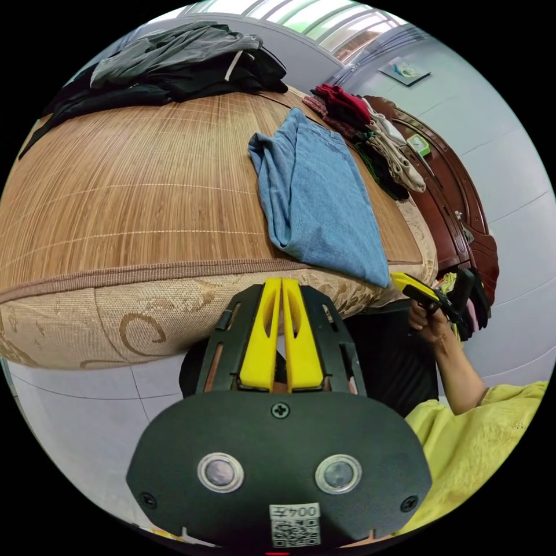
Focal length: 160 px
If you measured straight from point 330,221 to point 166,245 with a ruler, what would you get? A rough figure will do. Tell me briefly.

~11 inches

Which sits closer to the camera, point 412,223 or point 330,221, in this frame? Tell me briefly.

Point 330,221 is closest.

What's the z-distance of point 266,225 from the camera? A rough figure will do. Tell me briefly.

Close to 9 inches.

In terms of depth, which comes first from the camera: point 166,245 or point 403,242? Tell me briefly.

It's point 166,245.

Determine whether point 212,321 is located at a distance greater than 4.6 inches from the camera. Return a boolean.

true

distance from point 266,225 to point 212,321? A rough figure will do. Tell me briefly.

I get 6 inches.

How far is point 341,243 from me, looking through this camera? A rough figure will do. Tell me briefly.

I'd say 11 inches.

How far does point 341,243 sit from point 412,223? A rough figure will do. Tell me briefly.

approx 42 inches

